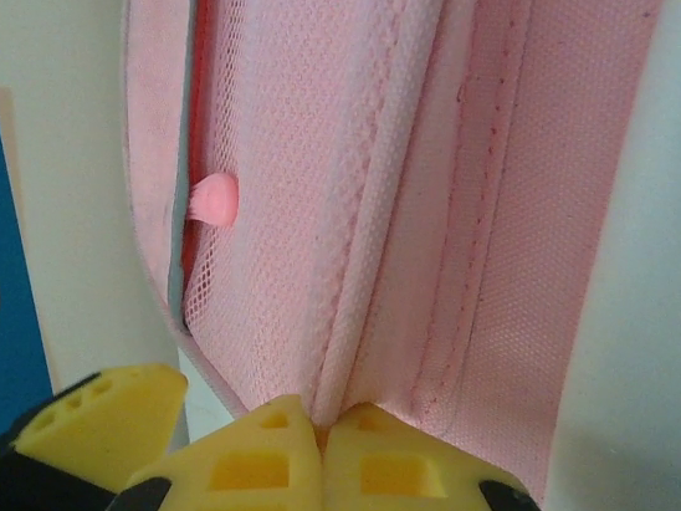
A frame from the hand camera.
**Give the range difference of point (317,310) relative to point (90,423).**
about -10.0 centimetres

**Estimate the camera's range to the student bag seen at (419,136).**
about 8.0 centimetres

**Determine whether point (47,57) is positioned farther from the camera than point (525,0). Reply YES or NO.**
YES

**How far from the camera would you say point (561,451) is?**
about 10.8 centimetres

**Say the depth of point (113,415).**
about 18.8 centimetres

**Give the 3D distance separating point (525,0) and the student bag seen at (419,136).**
about 3.5 centimetres

